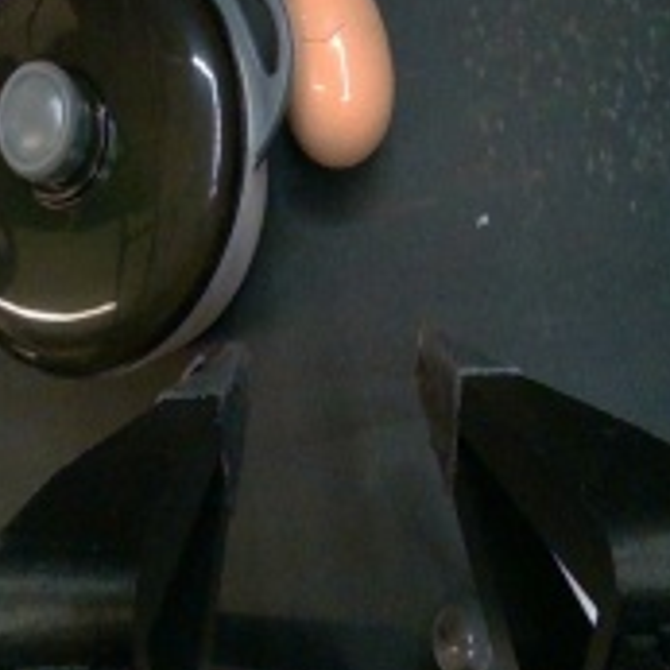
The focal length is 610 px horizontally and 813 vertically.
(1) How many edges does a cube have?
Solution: 12 edges
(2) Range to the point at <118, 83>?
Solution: 18.9 cm.
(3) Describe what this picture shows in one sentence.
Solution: A robot gripper's two black jaws are open over a dark surface, with a lidded pot at the upper left and a brown egg-shaped object beside it.
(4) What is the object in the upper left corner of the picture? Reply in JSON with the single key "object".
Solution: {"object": "pot with a dark, shiny lid"}
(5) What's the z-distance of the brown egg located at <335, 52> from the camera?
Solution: 22.0 cm.
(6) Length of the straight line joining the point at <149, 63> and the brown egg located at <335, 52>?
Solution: 6.9 cm.
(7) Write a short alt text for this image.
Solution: Open gripper jaws facing a lidded pot and a brown egg on a dark surface.
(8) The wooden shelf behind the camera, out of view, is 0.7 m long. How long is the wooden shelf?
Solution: 0.7 m
